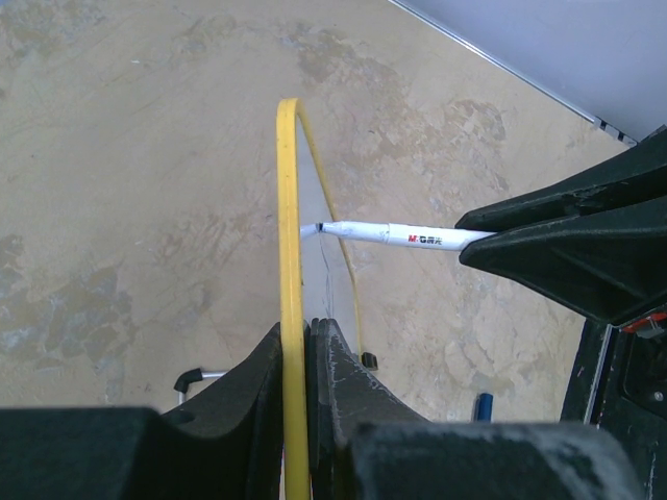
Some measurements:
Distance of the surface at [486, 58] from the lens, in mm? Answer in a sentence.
Measured from the camera, the surface at [486, 58] is 602 millimeters away.

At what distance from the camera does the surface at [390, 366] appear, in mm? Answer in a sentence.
From where the picture was taken, the surface at [390, 366] is about 415 millimeters away.

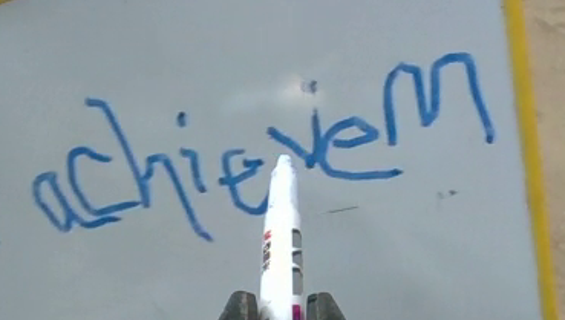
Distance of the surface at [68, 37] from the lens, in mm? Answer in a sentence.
Measured from the camera, the surface at [68, 37] is 227 millimeters away.

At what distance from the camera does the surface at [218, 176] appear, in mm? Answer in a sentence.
From where the picture was taken, the surface at [218, 176] is about 241 millimeters away.

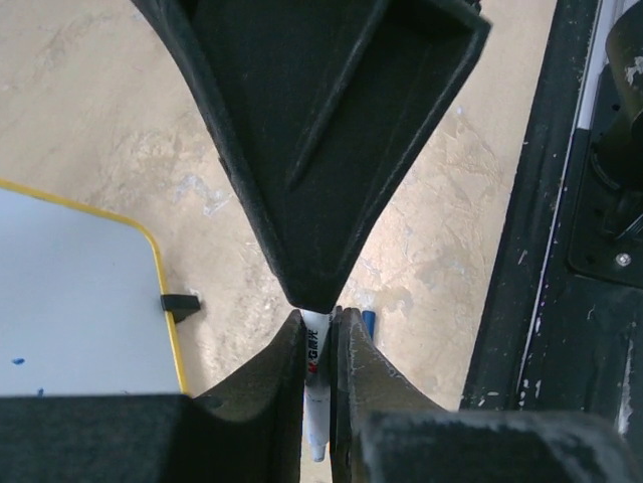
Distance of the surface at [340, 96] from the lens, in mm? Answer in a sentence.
Measured from the camera, the surface at [340, 96] is 90 millimeters away.

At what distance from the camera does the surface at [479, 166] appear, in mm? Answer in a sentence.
From where the picture was taken, the surface at [479, 166] is about 359 millimeters away.

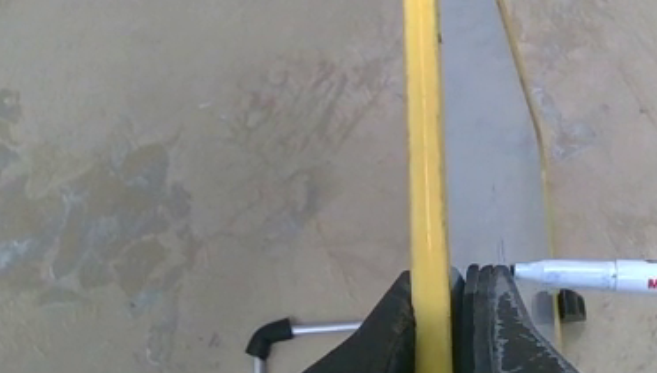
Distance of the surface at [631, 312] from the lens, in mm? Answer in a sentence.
Measured from the camera, the surface at [631, 312] is 397 millimeters away.

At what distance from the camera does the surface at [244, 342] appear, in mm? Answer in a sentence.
From where the picture was taken, the surface at [244, 342] is about 403 millimeters away.

